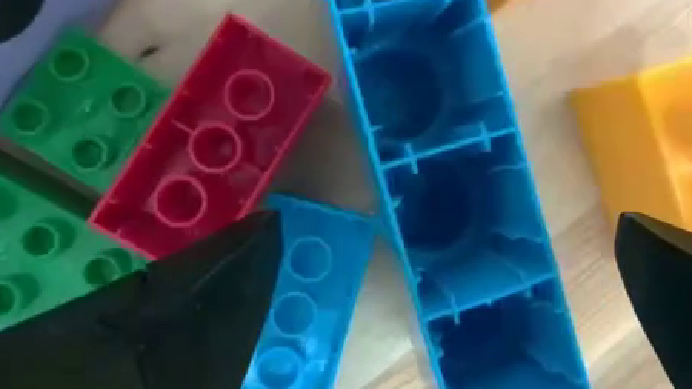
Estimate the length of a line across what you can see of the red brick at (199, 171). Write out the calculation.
Real span ≈ 6.4 cm
Endpoints: (143, 255), (285, 45)
Span in pixels = √((285 − 143)² + (255 − 45)²) = 254 px
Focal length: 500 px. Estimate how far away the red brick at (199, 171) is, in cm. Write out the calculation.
Depth = focal length × real span ÷ span in pixels = 500 × 6.4 ÷ 254 = 12.6 cm
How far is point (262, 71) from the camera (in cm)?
13.5
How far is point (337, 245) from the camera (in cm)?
14.4
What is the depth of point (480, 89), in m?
0.114
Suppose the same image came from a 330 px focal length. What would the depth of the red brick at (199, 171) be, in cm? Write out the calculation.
Depth = focal length × real span ÷ span in pixels = 330 × 6.4 ÷ 254 = 8.3 cm
